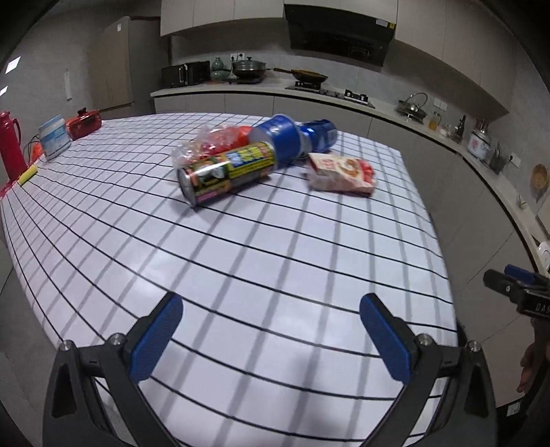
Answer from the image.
### between the table @ (241, 275) and the yellow can @ (227, 172) which is further from camera
yellow can

### between point (350, 199) and point (207, 393) which is further from camera
point (350, 199)

### between point (333, 390) and point (309, 128) which is further from camera
point (309, 128)

### between point (116, 89) and point (250, 351) which is further from camera
point (116, 89)

